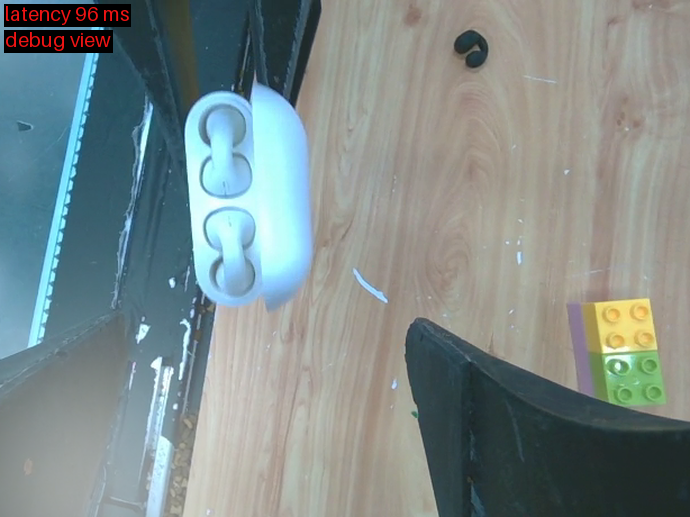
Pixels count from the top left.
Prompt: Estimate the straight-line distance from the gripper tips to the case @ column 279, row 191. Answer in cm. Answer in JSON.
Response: {"value_cm": 4.3}

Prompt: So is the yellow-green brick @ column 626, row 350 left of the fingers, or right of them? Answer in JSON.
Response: {"value": "right"}

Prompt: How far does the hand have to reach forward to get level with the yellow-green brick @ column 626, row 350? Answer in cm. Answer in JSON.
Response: {"value_cm": 6.5}

